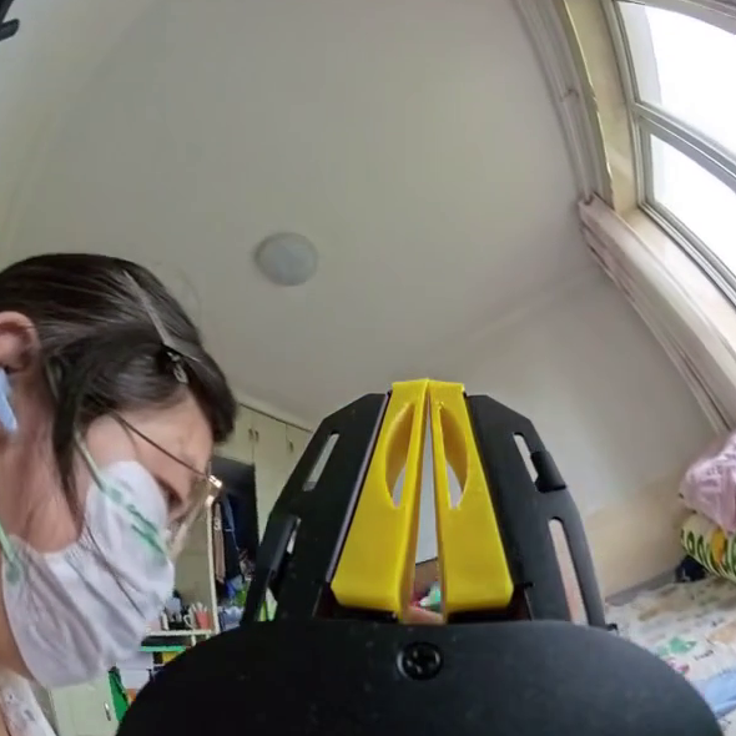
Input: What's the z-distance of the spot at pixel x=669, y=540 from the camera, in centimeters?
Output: around 272.8 cm
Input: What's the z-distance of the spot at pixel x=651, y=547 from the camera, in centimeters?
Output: around 283.5 cm
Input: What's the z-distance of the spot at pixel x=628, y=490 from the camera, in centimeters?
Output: around 323.2 cm
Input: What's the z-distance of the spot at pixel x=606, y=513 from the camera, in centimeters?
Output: around 337.3 cm
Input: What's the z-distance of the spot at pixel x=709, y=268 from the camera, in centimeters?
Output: around 250.1 cm
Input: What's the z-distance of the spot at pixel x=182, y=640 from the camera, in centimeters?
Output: around 298.5 cm
